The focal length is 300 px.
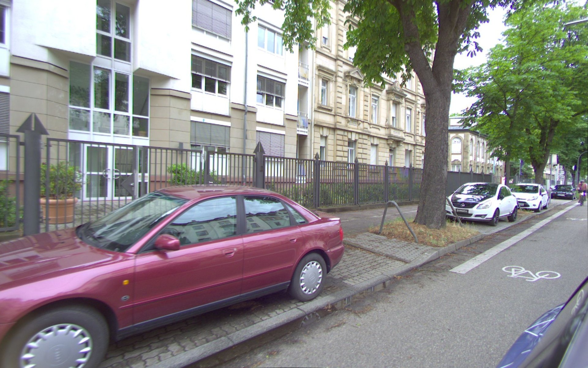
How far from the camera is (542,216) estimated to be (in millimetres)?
13704

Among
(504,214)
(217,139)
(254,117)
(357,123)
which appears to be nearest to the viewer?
(504,214)

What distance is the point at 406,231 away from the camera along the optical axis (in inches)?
296

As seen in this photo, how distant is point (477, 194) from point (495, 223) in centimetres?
110

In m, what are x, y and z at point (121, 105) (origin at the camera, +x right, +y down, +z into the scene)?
(-8.49, -3.60, 15.29)

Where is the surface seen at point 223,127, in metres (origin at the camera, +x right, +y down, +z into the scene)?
(-3.32, -2.57, 15.23)

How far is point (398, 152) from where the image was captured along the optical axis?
27.4 m

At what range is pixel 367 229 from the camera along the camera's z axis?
8.36 metres

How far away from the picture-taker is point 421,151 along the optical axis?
30089mm

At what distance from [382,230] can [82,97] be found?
1280 centimetres

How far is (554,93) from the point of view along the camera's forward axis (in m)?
13.4

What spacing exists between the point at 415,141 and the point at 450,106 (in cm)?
2254

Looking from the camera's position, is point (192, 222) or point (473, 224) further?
point (473, 224)

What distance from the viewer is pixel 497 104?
1551 centimetres

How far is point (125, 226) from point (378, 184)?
510 inches

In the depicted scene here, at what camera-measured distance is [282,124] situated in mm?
17907

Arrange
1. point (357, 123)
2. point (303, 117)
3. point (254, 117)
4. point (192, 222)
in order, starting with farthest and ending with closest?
point (357, 123)
point (303, 117)
point (254, 117)
point (192, 222)

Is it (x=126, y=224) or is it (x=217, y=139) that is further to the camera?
(x=217, y=139)

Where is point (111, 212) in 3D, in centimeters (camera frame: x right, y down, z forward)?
(-207, 36, 352)

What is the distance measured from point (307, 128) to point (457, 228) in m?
12.4

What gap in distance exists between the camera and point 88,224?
10.9 feet

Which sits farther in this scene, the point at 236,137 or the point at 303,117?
the point at 303,117

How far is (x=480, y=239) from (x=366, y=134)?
16195 mm
